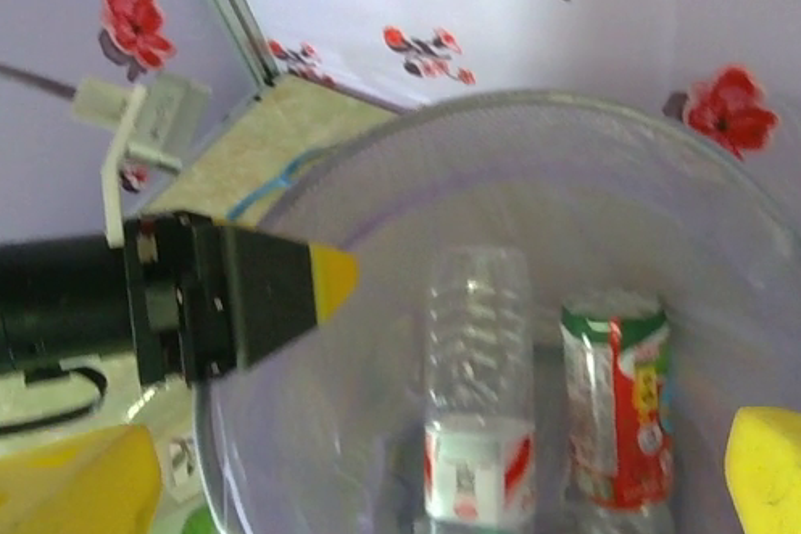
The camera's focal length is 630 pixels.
Does the white-and-red label at pixel (476, 471) have a width larger than 3cm?

yes

From where this photo was taken, how far away is the white-and-red label at pixel (476, 471)? Report lengths in centimeters. Digits only.

34.8

